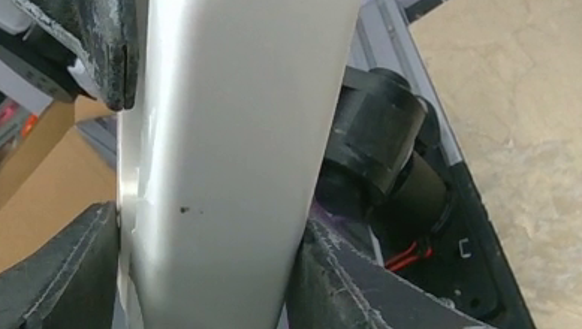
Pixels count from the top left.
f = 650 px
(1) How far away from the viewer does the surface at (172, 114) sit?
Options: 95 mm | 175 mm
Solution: 95 mm
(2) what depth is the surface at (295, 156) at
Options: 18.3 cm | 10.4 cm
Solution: 10.4 cm
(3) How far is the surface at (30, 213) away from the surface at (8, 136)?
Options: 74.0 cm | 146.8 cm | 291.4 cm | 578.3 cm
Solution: 74.0 cm
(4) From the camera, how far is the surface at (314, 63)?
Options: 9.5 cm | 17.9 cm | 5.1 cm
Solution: 9.5 cm
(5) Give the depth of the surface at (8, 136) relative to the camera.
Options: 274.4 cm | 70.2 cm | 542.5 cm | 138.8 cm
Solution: 138.8 cm
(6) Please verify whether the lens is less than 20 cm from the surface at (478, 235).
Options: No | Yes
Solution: No
